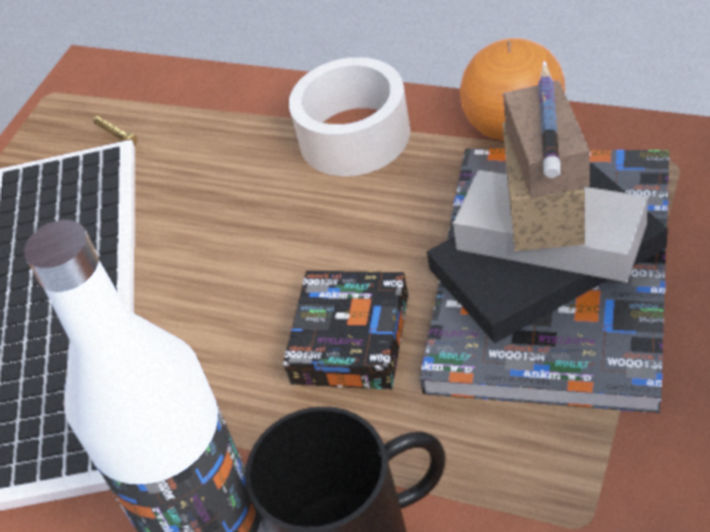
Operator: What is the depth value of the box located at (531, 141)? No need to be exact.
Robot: 0.71 m
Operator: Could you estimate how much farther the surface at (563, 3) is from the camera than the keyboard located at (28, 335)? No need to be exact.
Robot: 1.52 m
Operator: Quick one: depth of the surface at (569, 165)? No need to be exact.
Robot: 0.70 m
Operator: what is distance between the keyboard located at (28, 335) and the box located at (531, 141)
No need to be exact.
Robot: 0.42 m
